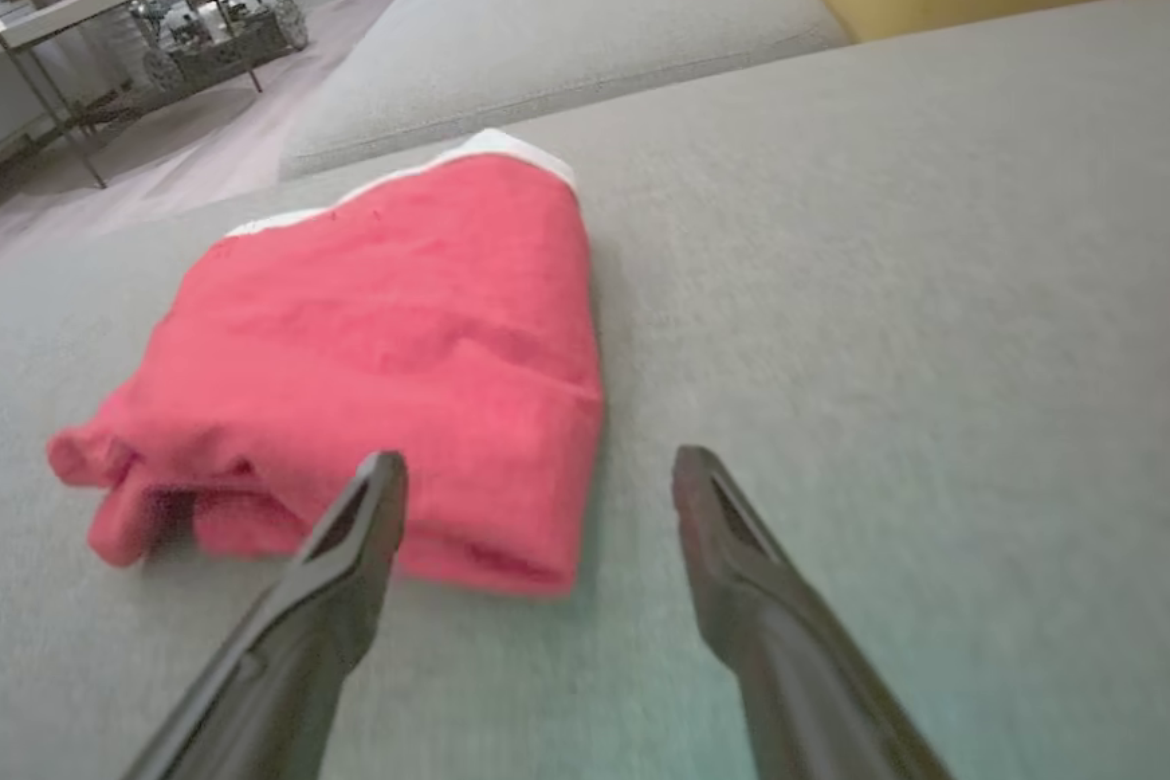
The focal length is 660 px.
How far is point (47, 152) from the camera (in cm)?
263.2
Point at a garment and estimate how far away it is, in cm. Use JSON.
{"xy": [375, 326], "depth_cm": 18.6}
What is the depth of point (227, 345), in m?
0.19
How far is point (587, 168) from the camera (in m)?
0.32
